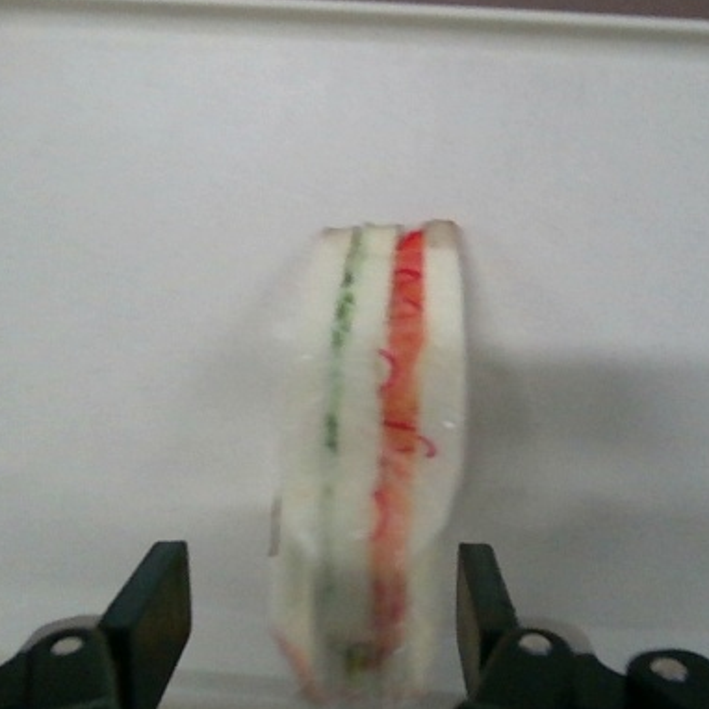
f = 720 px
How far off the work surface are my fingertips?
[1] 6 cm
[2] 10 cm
2
